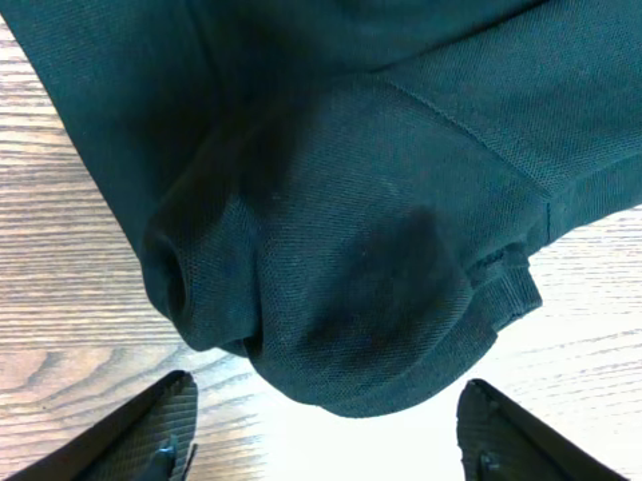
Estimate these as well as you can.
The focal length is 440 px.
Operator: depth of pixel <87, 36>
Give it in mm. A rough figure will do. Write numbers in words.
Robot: one hundred fifty-one millimetres
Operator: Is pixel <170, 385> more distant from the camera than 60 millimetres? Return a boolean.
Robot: true
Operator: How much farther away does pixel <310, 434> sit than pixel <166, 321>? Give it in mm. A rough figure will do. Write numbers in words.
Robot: thirty-seven millimetres
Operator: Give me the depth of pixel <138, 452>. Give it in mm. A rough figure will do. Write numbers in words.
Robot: seventy-one millimetres
